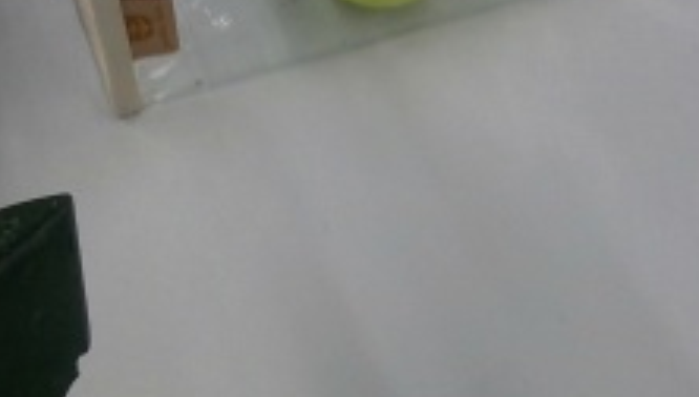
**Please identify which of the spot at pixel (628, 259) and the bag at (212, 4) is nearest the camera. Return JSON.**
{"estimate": "spot at pixel (628, 259)"}

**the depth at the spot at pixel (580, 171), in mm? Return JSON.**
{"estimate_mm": 270}

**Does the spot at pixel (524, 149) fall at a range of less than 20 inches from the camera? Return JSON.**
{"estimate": true}

